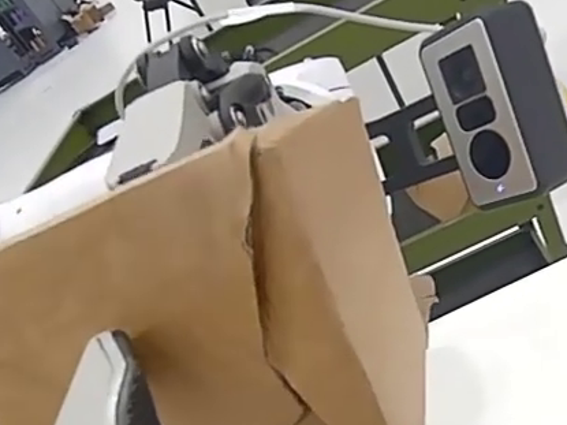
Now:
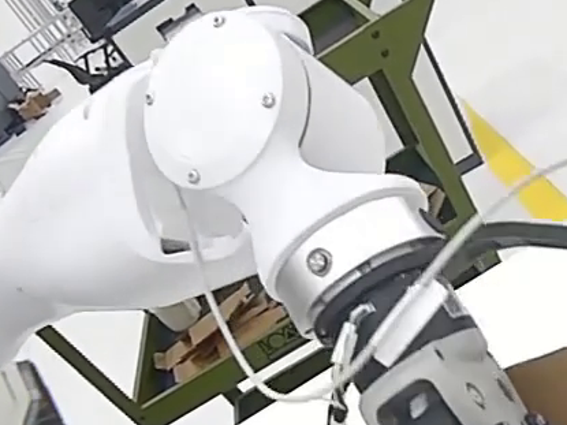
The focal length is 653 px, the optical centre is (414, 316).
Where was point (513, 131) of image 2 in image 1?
out of view
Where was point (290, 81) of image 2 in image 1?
moved
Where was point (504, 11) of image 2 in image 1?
out of view
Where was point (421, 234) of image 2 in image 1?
moved
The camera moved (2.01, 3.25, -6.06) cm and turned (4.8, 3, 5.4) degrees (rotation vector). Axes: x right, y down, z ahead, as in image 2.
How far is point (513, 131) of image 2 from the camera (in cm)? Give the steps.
In image 1: out of view, so can't triangulate
Depth ≈ 173.8 cm
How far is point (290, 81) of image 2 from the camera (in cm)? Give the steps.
In image 1: it moved, so can't triangulate
Depth ≈ 25.7 cm
